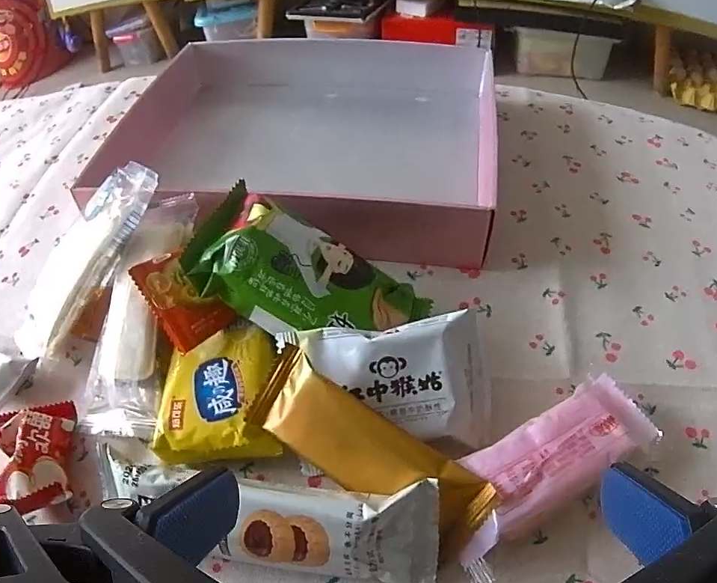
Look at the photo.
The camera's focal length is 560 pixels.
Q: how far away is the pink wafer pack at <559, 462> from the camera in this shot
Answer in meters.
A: 0.205 m
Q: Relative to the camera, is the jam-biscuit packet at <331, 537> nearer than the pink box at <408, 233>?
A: yes
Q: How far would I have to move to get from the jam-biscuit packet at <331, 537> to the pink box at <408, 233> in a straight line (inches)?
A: 6.5 in
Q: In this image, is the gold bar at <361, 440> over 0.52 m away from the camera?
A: no
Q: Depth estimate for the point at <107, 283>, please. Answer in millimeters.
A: 282 mm
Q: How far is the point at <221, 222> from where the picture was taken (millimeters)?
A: 252 mm
